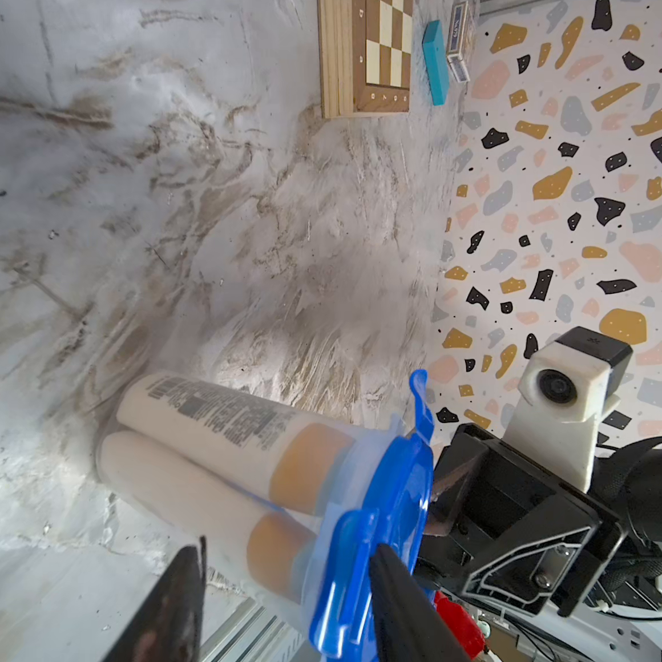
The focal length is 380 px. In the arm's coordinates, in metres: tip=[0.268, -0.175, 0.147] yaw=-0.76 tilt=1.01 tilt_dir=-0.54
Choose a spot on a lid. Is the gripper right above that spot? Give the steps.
Lid: at (390, 520)
Going straight down, the gripper lands at: (27, 424)
Gap right in the image ≈ 0.035 m
Gap up in the image ≈ -0.007 m
Image right, in the arm's axes = (cos(yaw), sin(yaw)) = (cos(-0.76), sin(-0.76)) = (0.725, -0.689)
Image up, in the arm's axes = (-sin(yaw), cos(yaw)) = (0.689, 0.725)
Move = gap right × image right + gap up × image up = 0.035 × (0.725, -0.689) + (-0.007) × (0.689, 0.725) = (0.021, -0.029) m
New position = tip + move = (0.268, -0.175) + (0.021, -0.029) = (0.289, -0.204) m
Length of the move = √(0.021² + (-0.029)²) = 0.036 m
Lined up (within 0.02 m)? 0.036 ≥ 0.02, so no
